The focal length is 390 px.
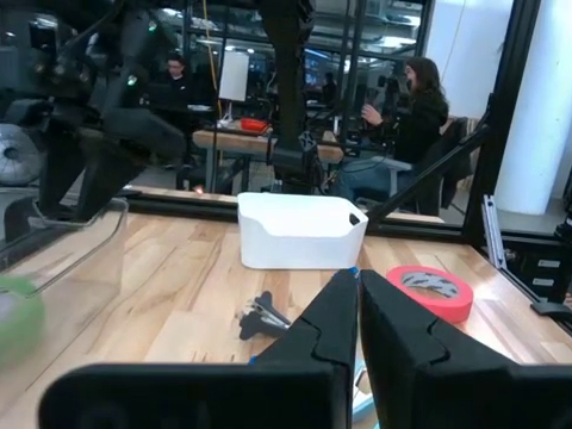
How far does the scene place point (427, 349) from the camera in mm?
60

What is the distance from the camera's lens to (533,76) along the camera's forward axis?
373.9cm

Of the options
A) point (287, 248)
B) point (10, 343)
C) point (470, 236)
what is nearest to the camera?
point (10, 343)

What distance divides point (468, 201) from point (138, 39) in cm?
63.9

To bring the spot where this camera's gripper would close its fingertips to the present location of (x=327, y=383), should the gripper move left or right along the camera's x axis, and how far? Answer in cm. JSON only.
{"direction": "left", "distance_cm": 1.7}

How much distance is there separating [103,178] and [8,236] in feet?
0.912

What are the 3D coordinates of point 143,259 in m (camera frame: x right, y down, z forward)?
(-0.202, 0.064, 0.574)

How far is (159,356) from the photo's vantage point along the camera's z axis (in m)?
0.375

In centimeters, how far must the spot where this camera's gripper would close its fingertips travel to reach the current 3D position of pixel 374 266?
53.3

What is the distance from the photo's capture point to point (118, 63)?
370mm

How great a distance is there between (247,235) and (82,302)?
221mm

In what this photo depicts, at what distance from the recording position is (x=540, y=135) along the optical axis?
3.839m

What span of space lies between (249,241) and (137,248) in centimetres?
17.8

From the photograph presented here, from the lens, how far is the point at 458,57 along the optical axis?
392.9cm

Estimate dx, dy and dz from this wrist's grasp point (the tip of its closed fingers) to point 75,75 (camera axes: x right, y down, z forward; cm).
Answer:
(-19.5, -13.6, 23.1)

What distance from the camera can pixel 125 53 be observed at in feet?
1.223

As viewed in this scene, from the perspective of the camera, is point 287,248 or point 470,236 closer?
point 287,248

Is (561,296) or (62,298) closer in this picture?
(62,298)

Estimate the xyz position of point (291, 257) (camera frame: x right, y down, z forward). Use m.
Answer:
(0.009, 0.064, 0.573)

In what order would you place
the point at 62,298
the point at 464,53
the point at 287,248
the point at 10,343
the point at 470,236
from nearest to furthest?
the point at 10,343 < the point at 62,298 < the point at 287,248 < the point at 470,236 < the point at 464,53

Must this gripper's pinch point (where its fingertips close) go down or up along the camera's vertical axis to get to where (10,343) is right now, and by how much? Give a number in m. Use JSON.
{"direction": "down", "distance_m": 0.088}

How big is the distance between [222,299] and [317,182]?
0.334 m

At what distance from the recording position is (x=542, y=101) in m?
3.758

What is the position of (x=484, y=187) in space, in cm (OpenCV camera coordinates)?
(39.3, -5.3, 72.8)

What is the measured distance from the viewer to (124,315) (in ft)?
1.439

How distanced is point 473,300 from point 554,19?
14.390ft

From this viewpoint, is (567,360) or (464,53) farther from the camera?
(464,53)
